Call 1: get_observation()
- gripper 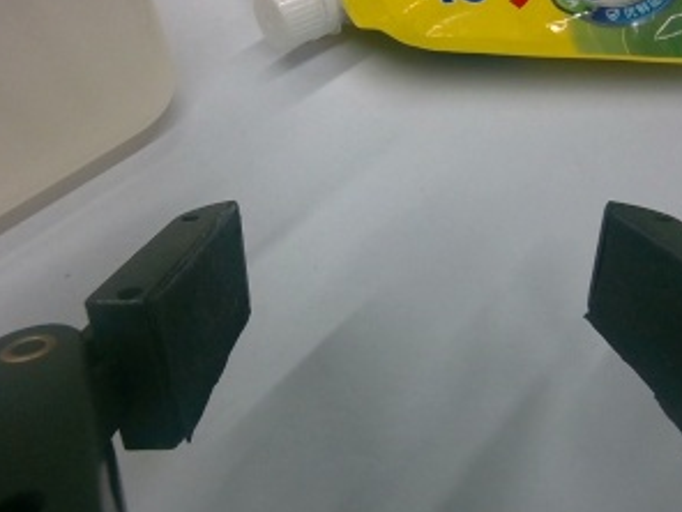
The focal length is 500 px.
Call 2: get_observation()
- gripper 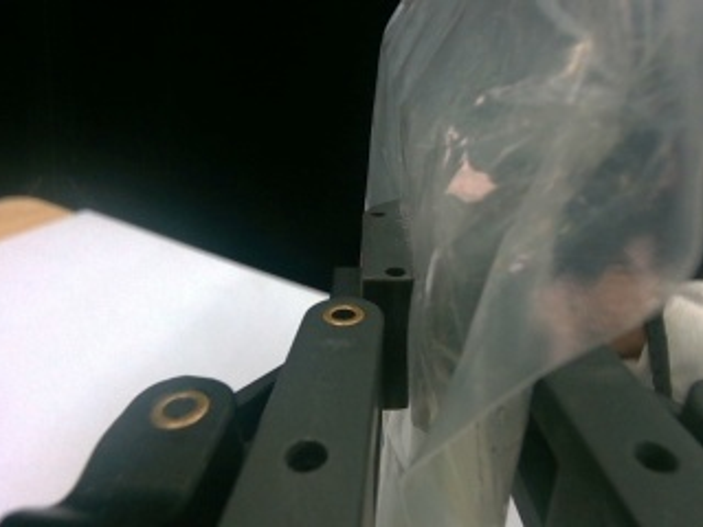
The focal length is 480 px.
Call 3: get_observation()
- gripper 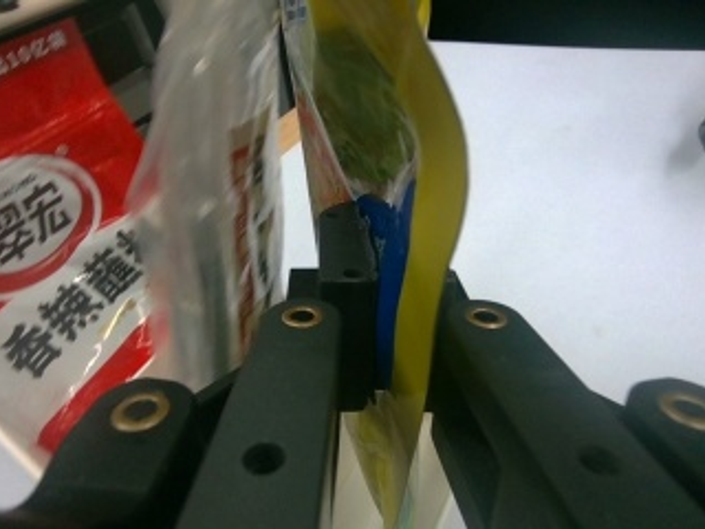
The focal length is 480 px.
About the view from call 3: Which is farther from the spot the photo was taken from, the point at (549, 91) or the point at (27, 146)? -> The point at (549, 91).
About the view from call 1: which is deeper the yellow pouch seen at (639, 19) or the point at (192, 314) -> The yellow pouch seen at (639, 19).
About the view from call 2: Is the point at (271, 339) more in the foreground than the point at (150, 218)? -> Yes.
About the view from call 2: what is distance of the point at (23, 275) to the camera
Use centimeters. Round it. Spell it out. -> Forty centimetres.
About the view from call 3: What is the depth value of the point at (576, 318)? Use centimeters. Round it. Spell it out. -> Thirty centimetres.
